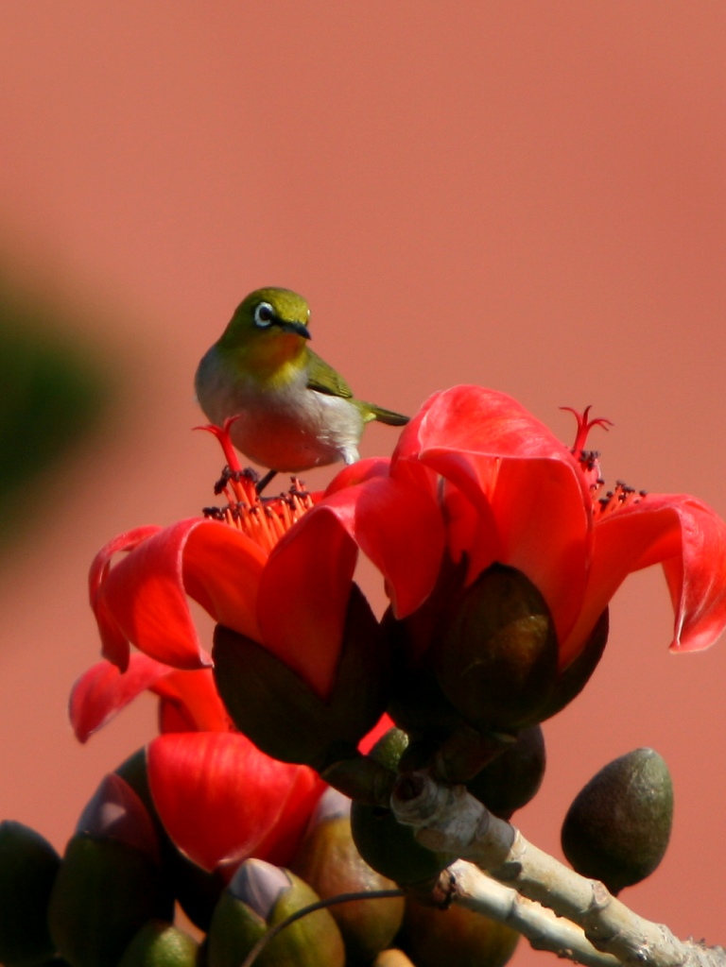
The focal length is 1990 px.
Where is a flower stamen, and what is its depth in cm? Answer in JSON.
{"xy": [250, 500], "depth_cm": 55.2}
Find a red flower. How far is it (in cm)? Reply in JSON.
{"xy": [240, 578], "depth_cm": 50.6}
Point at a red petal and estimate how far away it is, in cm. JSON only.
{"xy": [308, 597], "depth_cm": 49.4}
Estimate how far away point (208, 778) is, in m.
0.59
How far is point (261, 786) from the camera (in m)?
0.59
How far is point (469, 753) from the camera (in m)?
0.48
